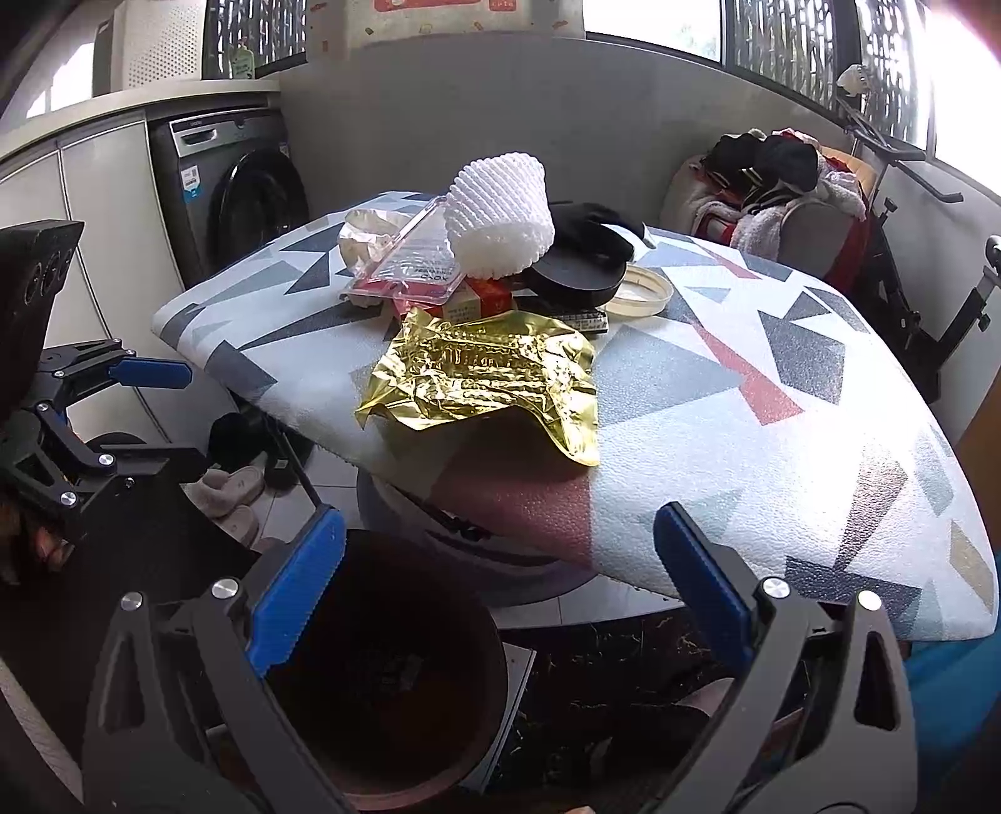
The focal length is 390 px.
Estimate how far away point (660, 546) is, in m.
0.105
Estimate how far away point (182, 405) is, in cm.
69.0
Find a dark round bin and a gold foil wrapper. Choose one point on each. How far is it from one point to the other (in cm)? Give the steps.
Dark round bin: pixel (391, 685), depth ~ 32.7 cm
Gold foil wrapper: pixel (443, 371), depth ~ 21.8 cm
Gap across the image ~ 34.0 cm
Depth gap = 32.7 - 21.8 = 10.9 cm
Distance = sqrt(gap across the image**2 + depth gap**2) = sqrt(34.0**2 + 10.9**2) = 35.7 cm
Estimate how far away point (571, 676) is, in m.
0.487
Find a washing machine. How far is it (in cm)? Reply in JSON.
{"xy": [231, 190], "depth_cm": 68.8}
